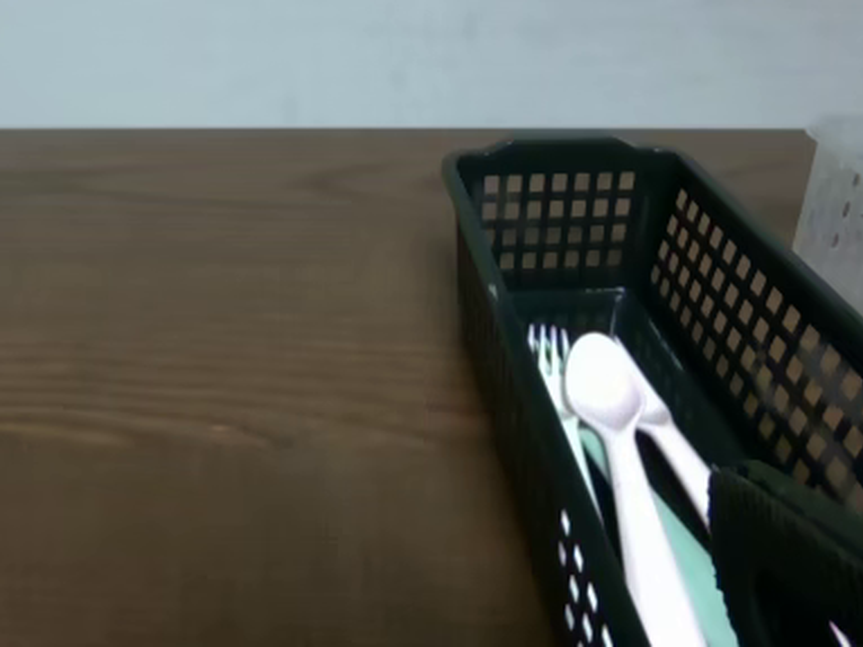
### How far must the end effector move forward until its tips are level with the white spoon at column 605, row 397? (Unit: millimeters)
185 millimeters along the approach axis.

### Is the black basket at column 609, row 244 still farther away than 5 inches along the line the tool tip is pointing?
Yes.

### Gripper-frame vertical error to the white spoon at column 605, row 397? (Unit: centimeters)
The gripper's vertical error to the white spoon at column 605, row 397, expressed in its own frame, is 12.8 centimeters down.

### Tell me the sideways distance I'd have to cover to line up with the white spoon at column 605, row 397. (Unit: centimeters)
It's 10.8 centimeters right.

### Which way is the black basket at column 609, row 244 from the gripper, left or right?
Going by the photo, right.

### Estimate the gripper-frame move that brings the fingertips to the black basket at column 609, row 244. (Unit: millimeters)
You'd move 139 millimeters right, 105 millimeters down and 289 millimeters forward.

